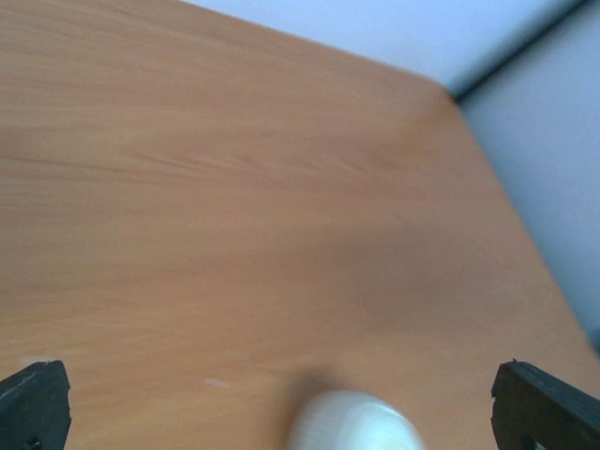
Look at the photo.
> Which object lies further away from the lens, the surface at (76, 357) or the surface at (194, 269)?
the surface at (194, 269)
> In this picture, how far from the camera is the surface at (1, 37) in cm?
31.1 cm
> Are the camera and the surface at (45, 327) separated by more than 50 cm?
no
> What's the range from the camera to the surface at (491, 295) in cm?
55.3 cm
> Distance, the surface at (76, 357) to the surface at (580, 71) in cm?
80.6 cm
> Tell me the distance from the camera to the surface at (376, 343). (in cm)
39.4 cm
